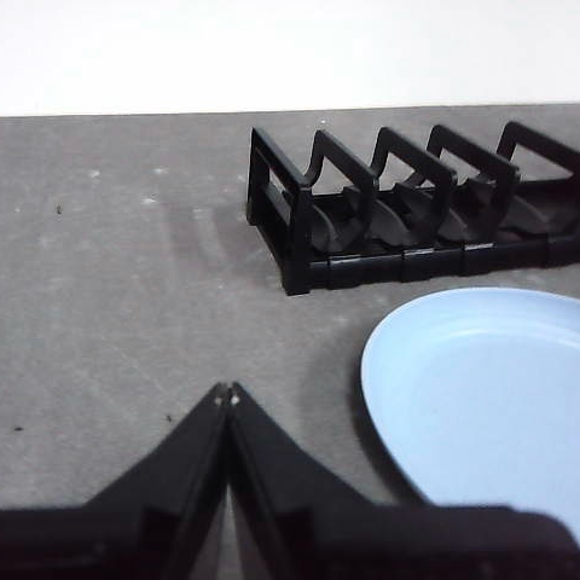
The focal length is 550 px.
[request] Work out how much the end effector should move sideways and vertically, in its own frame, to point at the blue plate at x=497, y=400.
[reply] 14.1cm right; 8.3cm down.
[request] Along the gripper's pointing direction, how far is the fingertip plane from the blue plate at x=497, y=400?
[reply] 13.4cm.
